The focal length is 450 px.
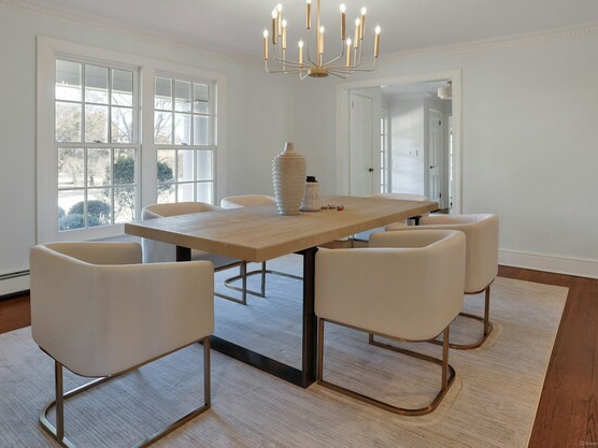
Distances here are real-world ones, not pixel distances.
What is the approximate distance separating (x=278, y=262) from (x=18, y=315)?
2.29 metres

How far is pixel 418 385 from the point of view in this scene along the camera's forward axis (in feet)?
6.93

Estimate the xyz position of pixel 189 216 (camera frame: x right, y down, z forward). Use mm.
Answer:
(-636, -44, 2605)

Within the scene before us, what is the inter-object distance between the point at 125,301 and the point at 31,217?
8.52ft

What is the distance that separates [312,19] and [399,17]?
72 centimetres

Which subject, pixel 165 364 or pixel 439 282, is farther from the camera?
pixel 165 364

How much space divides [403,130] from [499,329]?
6298 millimetres

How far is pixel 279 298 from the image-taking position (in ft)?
11.3

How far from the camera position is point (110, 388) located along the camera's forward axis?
2.08 meters

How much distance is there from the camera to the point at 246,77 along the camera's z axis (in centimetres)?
529

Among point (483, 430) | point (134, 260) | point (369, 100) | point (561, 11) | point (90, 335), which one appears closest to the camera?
point (90, 335)

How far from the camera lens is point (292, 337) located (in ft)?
8.82

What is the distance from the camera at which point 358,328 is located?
1919mm

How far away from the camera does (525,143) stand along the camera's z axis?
437 cm

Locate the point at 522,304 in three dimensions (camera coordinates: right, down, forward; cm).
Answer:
(165, 60, 332)

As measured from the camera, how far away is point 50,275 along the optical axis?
161cm

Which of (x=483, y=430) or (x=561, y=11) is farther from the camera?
(x=561, y=11)

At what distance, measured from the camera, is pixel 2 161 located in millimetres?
3353

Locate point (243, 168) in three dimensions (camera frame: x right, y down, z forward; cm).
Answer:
(-66, -67, 537)

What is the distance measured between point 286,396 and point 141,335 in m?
0.77

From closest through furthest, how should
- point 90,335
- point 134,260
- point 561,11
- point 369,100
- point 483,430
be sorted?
point 90,335 < point 483,430 < point 134,260 < point 561,11 < point 369,100

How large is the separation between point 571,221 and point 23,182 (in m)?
4.78

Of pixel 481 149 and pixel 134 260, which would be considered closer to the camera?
pixel 134 260
